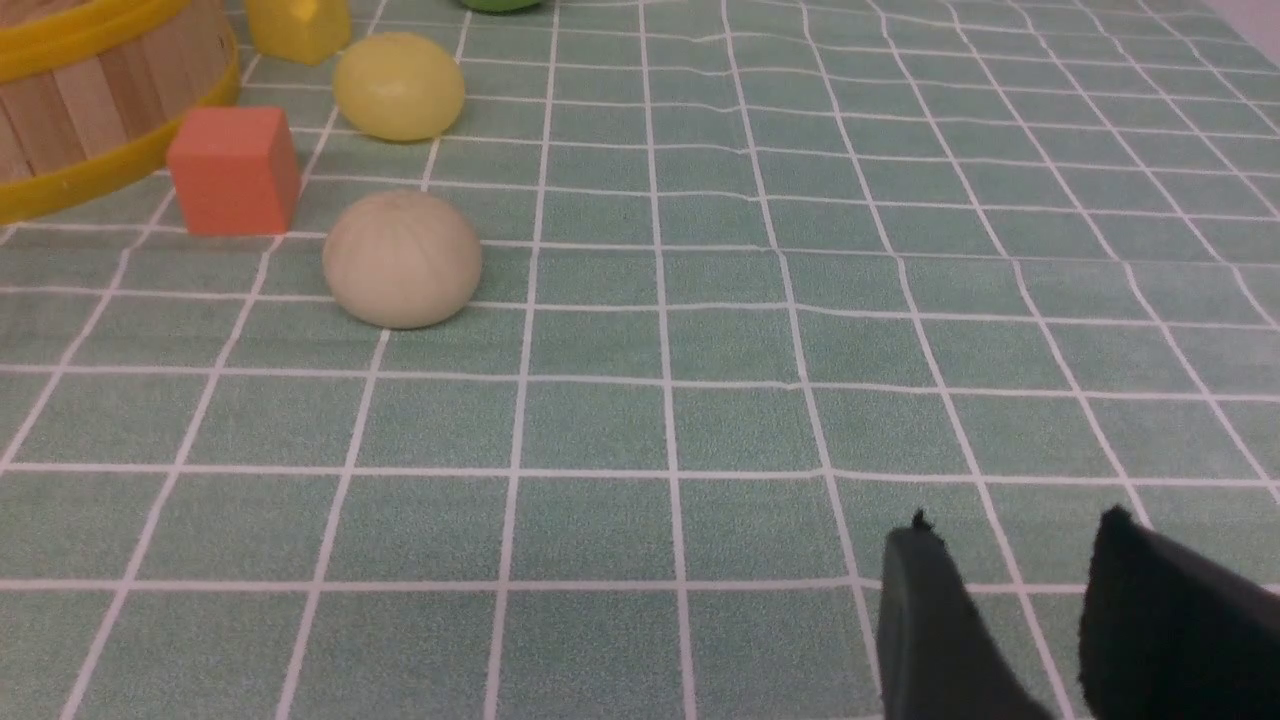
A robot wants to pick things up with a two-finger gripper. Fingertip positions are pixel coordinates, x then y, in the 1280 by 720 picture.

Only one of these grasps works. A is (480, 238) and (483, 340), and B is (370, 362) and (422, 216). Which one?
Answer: B

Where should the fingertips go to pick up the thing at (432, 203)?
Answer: [[299, 275], [508, 298]]

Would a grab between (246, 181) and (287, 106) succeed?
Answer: No

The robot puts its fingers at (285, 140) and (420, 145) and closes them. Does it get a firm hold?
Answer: No

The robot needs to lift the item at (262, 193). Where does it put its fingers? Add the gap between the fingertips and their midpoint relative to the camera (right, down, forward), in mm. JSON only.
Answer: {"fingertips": [[170, 194], [322, 194]], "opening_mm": 57, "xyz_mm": [-161, -71, 357]}

